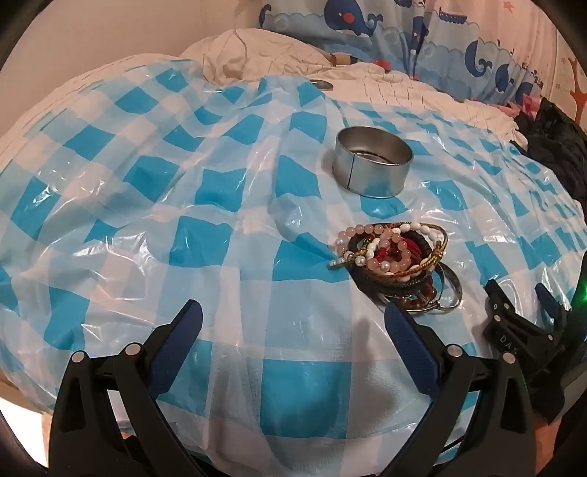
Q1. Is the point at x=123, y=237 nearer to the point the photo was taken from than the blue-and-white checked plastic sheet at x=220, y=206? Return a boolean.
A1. true

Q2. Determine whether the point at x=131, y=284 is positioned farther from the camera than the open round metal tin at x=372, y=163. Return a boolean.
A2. false

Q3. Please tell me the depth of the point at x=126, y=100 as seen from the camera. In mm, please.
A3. around 218 millimeters

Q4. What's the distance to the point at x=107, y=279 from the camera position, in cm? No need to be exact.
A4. around 13 centimeters

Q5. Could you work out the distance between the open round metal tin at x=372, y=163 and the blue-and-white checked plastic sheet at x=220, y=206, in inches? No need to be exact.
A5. around 7 inches

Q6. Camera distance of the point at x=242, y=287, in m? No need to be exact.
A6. around 0.16 meters

